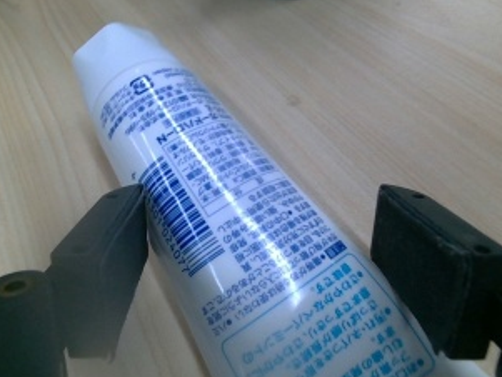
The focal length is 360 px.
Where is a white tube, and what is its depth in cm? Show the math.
Location: (209, 187)
Opposite edges: (182, 312), (305, 193)
Size in the image = sqrt((305 - 182)^2 + (312 - 193)^2) = 171 px
Physical size: about 4.9 cm
Depth = focal length * physical size / size in the image = 360 * 4.9 / 171 = 10.3 cm
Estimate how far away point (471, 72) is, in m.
0.152
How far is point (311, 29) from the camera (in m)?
0.178
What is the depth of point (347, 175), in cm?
13.1
